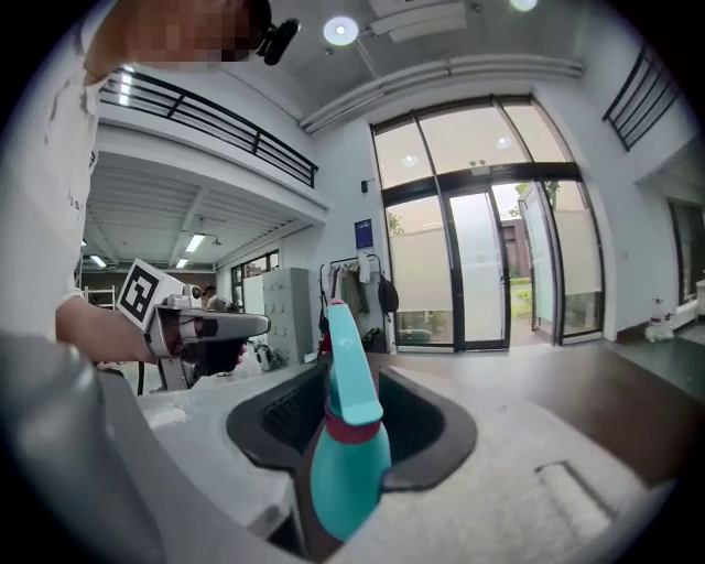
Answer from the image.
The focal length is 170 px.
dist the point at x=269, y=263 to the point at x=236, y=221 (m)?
1.50 metres

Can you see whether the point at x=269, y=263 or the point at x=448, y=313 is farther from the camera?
the point at x=269, y=263

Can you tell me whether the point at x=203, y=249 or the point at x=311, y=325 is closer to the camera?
the point at x=311, y=325

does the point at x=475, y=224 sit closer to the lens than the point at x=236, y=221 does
yes

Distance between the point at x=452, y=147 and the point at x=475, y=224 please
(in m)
1.37 metres

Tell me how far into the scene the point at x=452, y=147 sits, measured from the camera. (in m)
2.02 metres

